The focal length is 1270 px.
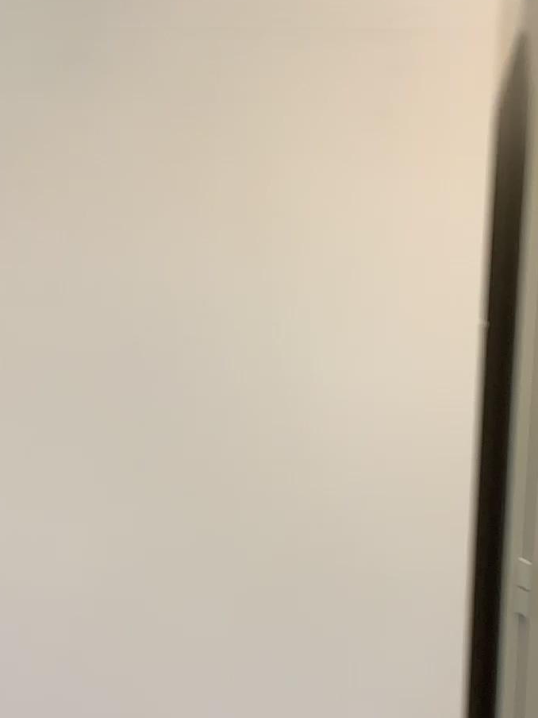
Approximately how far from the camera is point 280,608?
6.86 ft

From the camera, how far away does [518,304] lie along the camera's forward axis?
6.50 ft

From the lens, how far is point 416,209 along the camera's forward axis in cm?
198

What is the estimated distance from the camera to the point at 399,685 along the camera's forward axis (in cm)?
208

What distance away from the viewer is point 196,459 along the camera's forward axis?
2.08m

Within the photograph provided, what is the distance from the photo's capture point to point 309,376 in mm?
2037

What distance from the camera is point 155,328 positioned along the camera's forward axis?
207 centimetres

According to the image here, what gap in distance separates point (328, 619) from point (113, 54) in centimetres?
97

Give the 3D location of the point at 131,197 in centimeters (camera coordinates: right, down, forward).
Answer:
(-22, -26, 204)

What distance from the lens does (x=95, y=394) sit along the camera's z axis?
209 centimetres

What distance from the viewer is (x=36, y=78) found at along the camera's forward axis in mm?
2041

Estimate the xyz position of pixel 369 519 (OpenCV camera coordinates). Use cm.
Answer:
(16, 26, 205)

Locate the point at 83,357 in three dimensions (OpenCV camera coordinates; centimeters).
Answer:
(-30, 0, 209)
